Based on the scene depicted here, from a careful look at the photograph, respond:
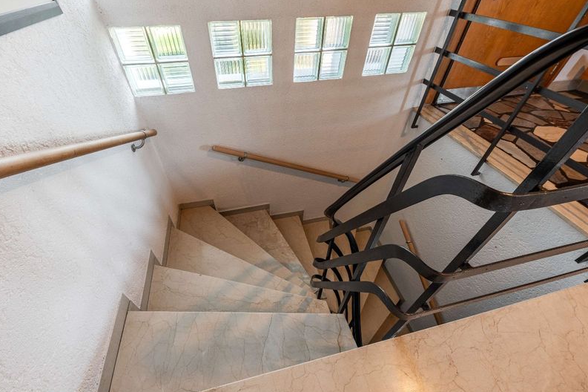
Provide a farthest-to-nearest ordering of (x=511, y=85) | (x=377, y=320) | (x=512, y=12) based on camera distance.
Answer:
1. (x=377, y=320)
2. (x=512, y=12)
3. (x=511, y=85)

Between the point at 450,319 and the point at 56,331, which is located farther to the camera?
the point at 450,319

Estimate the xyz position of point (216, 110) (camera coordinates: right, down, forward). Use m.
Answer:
(-0.59, -0.64, 1.87)

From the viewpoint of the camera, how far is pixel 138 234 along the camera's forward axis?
1439 millimetres

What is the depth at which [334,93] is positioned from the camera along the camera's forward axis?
6.68ft

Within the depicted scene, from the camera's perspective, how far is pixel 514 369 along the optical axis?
2.86ft

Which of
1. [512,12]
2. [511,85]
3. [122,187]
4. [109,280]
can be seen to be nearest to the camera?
[511,85]

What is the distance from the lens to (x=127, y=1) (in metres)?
1.29

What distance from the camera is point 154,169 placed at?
1.85 metres

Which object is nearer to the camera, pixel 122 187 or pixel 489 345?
pixel 489 345

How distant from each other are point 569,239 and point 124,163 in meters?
2.33

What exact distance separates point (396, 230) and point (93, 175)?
9.24 feet

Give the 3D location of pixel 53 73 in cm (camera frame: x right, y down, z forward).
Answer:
(-85, -43, 84)

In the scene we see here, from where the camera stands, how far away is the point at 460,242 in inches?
83.2

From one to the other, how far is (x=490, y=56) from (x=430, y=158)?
93 centimetres

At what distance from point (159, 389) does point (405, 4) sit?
8.11 feet

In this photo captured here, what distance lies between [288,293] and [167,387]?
826mm

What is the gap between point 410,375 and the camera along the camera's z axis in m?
0.84

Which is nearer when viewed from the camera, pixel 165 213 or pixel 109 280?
pixel 109 280

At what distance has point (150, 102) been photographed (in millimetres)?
1697

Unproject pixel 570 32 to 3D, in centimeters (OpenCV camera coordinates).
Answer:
(42, -25, 41)

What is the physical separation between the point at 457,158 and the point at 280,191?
1560 millimetres

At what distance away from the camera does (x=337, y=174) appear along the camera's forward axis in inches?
106
